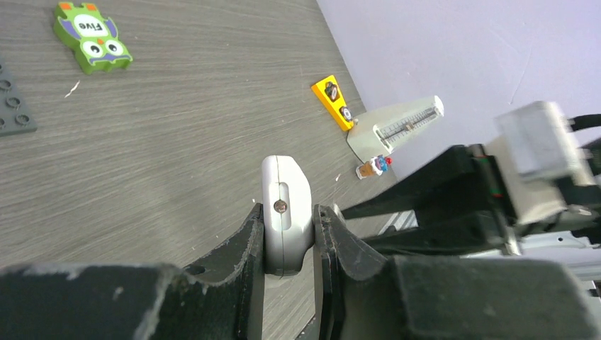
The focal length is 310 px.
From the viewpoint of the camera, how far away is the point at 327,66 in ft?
2.47

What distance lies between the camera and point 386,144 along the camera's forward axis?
68.9 cm

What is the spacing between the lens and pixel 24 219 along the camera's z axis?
0.801ft

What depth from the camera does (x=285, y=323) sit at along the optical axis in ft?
1.32

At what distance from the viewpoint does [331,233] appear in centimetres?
10.2

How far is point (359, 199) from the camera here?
0.66 metres

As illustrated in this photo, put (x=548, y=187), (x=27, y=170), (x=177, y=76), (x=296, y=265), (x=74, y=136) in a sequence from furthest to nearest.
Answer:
(x=177, y=76) → (x=74, y=136) → (x=27, y=170) → (x=548, y=187) → (x=296, y=265)

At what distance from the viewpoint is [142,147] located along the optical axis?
0.34 meters

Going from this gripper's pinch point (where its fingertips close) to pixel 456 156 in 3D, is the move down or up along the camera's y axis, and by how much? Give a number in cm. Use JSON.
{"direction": "up", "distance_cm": 2.8}

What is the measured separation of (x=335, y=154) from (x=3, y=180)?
0.51 m

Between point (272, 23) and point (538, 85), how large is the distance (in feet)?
1.95

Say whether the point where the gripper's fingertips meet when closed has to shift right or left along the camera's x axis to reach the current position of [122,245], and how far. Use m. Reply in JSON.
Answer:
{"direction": "left", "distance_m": 0.167}

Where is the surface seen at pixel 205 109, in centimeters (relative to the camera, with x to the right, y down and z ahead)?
(-13.1, -8.5, 42.2)

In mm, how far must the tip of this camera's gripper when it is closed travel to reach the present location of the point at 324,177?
439

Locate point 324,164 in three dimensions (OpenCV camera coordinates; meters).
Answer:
(0.048, -0.012, 0.601)

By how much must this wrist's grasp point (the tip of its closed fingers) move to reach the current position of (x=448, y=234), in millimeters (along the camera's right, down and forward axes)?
(107, 26, 64)

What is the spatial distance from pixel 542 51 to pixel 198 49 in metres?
0.70

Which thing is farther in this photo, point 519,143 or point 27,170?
point 27,170

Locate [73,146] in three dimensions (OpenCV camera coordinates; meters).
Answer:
(-0.215, -0.023, 0.286)

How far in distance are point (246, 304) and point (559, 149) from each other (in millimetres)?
168

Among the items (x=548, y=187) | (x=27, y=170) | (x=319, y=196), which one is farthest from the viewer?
(x=319, y=196)

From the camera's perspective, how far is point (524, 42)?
66.1cm

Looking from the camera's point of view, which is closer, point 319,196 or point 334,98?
point 319,196

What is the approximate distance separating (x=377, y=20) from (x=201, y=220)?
2.336 feet

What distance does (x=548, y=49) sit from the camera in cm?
64.3

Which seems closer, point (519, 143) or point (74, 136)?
point (519, 143)

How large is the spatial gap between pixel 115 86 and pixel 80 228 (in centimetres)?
16.0
